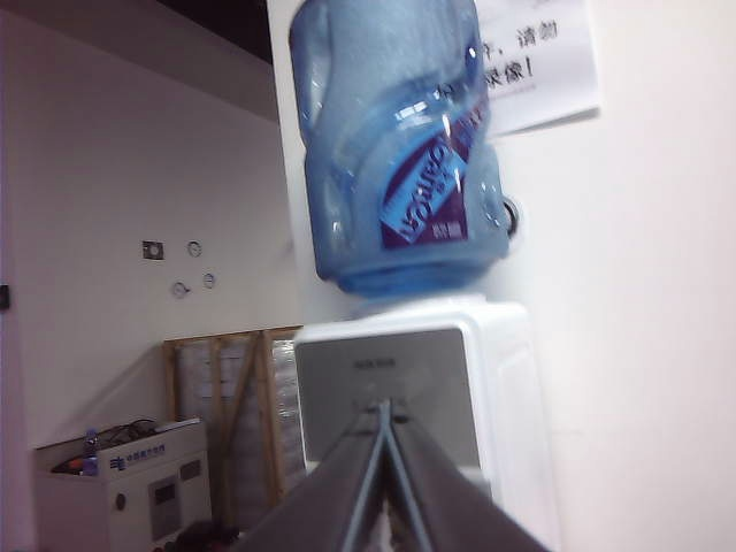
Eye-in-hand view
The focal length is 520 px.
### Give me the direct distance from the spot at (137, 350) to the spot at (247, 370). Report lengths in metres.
0.671m

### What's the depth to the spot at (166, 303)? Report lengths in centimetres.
285.4cm

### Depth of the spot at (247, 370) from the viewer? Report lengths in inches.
95.4in

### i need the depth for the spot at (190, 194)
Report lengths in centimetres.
306.8cm

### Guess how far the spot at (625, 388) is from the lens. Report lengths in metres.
0.723m

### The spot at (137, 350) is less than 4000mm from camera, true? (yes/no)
Yes

